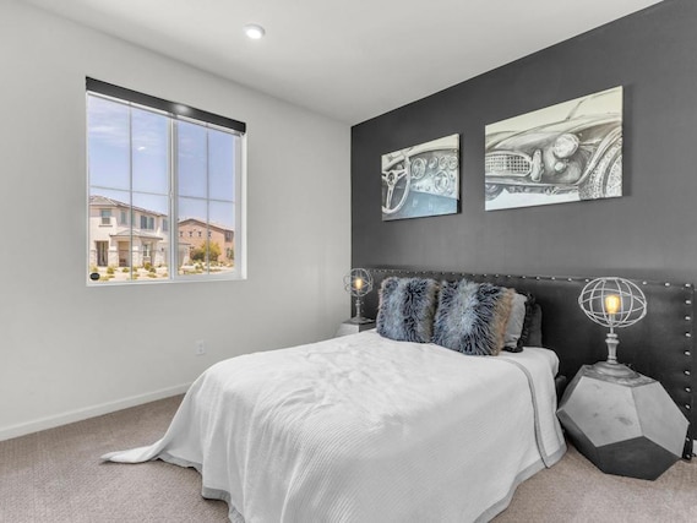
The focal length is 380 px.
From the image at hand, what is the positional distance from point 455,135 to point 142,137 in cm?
244

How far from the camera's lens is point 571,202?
2.47 metres

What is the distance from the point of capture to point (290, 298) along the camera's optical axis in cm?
369

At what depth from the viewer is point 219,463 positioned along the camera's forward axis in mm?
1713

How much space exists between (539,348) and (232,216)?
263 centimetres

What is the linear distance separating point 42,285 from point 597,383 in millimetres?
3252

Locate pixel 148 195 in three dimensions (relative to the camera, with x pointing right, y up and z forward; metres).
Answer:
(-1.49, 0.50, 2.87)

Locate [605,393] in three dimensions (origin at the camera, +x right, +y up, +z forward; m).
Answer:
(1.31, -0.67, 1.87)

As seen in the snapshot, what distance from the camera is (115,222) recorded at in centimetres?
274

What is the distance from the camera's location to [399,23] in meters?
2.38

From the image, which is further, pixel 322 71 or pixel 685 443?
pixel 322 71

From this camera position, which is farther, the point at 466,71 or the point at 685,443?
the point at 466,71

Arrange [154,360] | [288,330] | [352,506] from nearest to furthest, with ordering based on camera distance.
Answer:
[352,506]
[154,360]
[288,330]

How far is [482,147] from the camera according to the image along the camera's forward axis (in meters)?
2.96

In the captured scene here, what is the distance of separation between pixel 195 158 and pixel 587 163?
2.89 m

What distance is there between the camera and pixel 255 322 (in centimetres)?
343

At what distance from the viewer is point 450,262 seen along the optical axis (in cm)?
321

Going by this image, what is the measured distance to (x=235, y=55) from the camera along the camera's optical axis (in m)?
2.79

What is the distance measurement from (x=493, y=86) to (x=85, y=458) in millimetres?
3611

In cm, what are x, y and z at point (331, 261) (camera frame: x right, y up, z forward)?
(-18, 0, 401)

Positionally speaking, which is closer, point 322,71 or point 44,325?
point 44,325

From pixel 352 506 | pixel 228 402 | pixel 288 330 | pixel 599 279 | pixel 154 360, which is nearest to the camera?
pixel 352 506

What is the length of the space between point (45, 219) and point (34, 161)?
1.17ft
